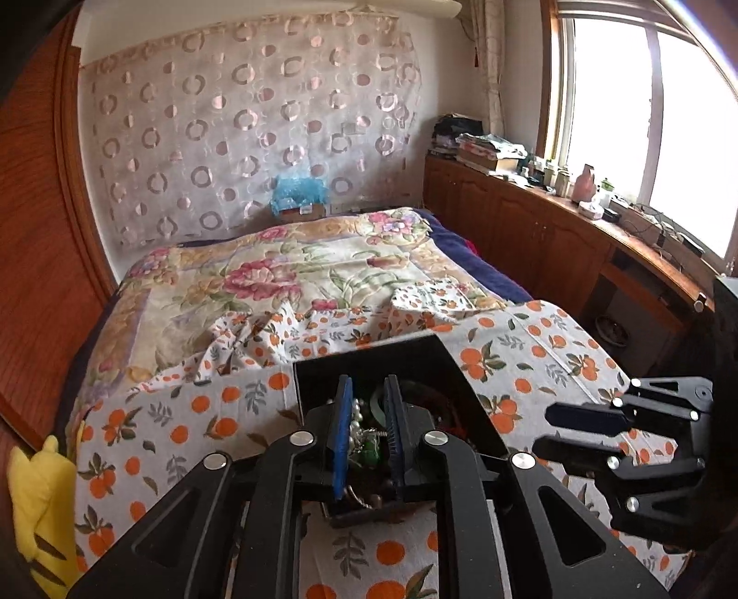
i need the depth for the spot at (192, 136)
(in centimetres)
123.7 centimetres
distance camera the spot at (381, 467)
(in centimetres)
19.0 centimetres
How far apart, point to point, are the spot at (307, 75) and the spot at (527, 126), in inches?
57.7 inches
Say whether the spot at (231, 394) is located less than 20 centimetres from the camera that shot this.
no
